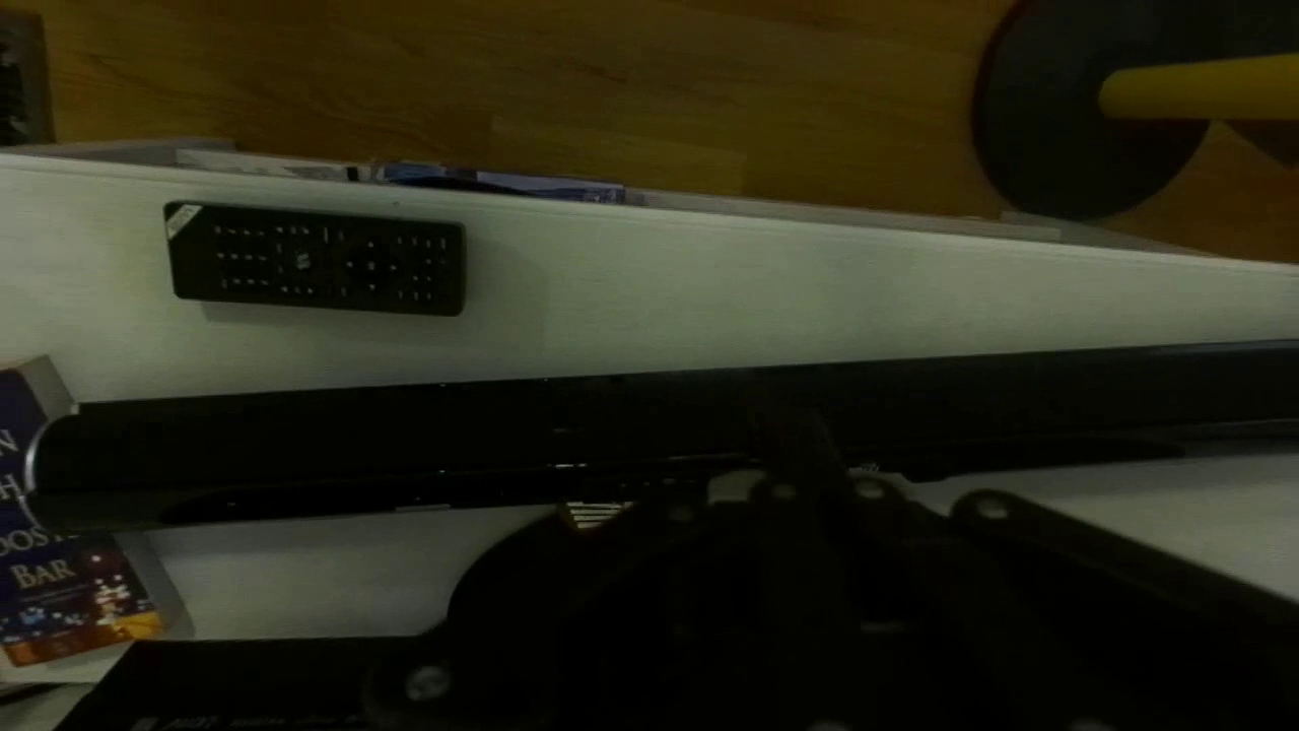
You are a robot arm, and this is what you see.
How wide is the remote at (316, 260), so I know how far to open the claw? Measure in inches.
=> 2.2 inches
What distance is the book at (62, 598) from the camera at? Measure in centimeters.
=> 48.3 centimeters
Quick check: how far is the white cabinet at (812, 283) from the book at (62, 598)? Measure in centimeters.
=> 52.5 centimeters
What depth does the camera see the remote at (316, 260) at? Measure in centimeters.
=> 43.7 centimeters
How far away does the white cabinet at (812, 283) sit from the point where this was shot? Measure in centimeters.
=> 47.3 centimeters
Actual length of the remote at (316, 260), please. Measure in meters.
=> 0.165 meters
